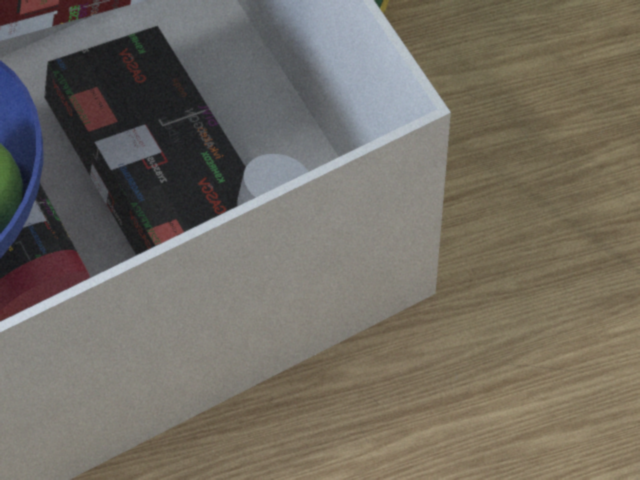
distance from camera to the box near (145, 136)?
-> 4 feet
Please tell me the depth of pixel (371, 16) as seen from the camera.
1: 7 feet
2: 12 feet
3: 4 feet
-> 3
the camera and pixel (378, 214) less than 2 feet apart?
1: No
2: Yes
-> 1
